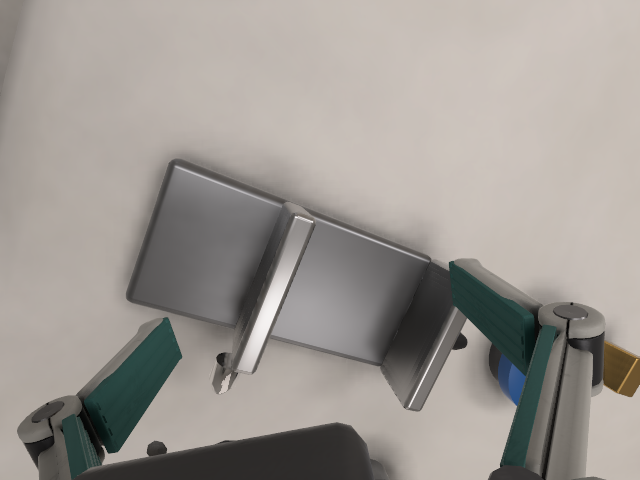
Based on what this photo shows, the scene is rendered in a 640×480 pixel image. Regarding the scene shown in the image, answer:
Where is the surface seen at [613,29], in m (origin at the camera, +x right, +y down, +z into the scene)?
(0.298, -0.214, 0.332)

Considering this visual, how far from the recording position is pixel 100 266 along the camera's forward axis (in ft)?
0.922

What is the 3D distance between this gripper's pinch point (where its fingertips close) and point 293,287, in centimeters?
13.3

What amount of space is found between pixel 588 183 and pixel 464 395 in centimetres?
28.8

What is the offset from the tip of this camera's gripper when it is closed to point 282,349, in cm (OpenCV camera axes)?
(-3.4, 7.7, 16.8)

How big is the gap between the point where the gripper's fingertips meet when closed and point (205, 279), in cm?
14.6

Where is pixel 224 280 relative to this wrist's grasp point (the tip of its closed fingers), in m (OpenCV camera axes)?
(-0.079, -0.001, 0.116)

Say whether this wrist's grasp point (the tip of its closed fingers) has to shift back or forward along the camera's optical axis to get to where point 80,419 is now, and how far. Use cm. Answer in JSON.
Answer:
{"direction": "back", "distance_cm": 6.2}

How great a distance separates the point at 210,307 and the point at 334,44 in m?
0.251

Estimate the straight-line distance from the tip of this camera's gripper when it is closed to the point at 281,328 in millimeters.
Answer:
149

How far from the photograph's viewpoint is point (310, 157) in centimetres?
29.7

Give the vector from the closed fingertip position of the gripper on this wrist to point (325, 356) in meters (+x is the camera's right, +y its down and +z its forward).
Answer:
(0.010, 0.089, 0.181)

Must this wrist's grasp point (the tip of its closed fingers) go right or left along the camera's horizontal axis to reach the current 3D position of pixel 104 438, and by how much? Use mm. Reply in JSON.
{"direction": "left", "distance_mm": 72}

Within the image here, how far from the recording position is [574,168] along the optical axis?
0.361 meters

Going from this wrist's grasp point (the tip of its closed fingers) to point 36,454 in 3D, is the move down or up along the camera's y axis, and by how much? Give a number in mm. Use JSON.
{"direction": "down", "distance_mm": 31}

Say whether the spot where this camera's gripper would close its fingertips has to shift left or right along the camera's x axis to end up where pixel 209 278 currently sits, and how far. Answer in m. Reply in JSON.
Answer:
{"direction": "left", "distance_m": 0.091}

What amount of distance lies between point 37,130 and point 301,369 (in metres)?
0.312

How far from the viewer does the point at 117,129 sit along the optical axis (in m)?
0.260

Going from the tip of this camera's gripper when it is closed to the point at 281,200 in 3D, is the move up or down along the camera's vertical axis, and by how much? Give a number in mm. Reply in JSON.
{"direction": "up", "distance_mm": 70}

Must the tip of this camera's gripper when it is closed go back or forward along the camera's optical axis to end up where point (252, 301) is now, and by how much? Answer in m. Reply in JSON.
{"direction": "forward", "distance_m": 0.081}
